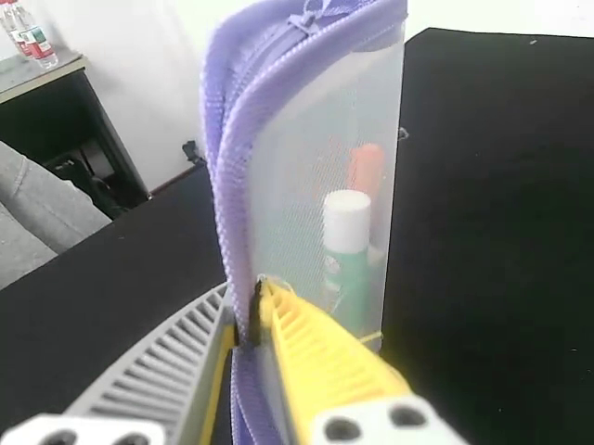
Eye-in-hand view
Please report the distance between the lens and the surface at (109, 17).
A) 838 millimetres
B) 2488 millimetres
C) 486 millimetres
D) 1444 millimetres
D
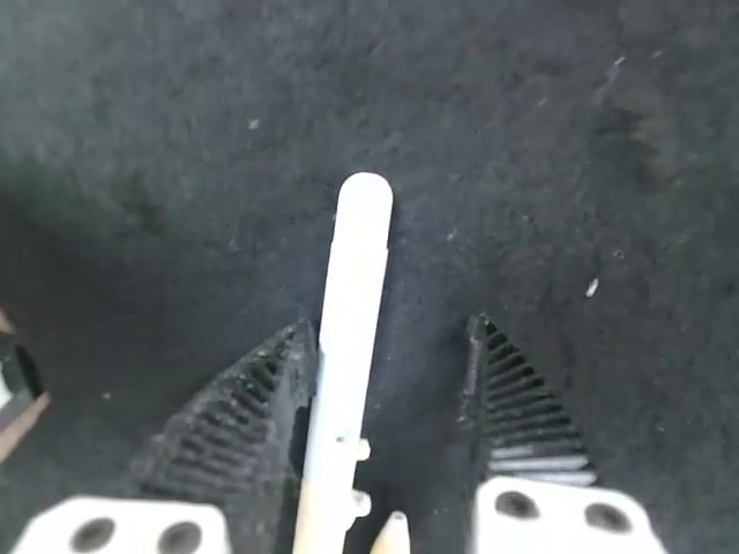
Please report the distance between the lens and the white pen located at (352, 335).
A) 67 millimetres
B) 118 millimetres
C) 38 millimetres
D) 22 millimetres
B
